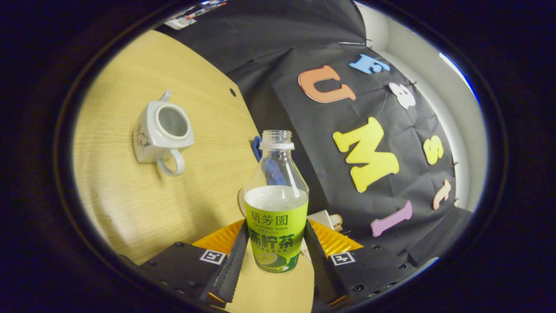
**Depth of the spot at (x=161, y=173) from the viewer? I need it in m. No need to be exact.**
0.15 m

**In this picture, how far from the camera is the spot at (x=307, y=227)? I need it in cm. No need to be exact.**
12 cm

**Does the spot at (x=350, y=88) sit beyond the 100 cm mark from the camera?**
nope

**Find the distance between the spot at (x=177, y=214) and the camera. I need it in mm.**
135 mm

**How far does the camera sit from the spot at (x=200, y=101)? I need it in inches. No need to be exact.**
14 in

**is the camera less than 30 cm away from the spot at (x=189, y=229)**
yep

